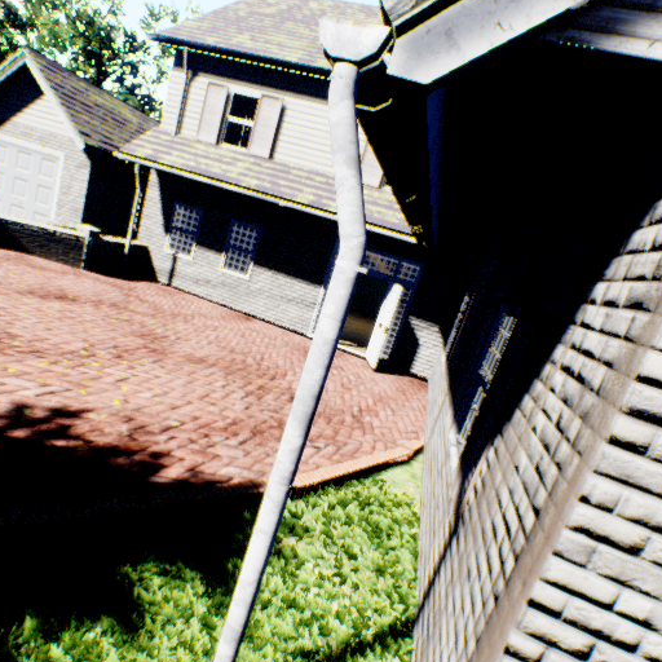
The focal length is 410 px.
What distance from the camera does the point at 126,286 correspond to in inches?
433

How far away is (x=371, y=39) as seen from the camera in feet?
4.97

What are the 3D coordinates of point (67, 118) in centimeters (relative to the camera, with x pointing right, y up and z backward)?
(-819, 660, -1262)

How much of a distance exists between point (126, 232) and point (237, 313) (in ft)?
22.6

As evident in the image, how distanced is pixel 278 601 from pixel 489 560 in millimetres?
1603

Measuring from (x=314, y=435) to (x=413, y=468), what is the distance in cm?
159

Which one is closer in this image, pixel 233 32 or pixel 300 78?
pixel 300 78

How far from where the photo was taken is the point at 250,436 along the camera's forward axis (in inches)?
202

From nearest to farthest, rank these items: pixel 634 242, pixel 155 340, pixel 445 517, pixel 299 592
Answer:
1. pixel 634 242
2. pixel 299 592
3. pixel 445 517
4. pixel 155 340

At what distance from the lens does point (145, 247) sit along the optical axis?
1306 centimetres

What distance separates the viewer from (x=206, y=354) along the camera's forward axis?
7.65 m

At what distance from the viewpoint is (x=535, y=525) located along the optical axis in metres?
1.77

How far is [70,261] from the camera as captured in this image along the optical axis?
10.8 metres

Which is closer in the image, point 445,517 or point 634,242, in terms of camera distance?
point 634,242

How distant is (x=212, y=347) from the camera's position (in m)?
8.29

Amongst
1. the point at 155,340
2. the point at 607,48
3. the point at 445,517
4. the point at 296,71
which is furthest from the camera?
the point at 296,71

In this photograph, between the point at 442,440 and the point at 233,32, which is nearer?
the point at 442,440

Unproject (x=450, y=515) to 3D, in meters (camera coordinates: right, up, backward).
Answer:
(0.95, -1.47, -3.32)

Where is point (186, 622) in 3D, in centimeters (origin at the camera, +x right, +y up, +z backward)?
(-90, -182, -251)

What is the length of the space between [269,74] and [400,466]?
1102 cm

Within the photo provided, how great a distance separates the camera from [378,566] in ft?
11.6

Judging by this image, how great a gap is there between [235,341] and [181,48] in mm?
9119

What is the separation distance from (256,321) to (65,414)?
821 centimetres
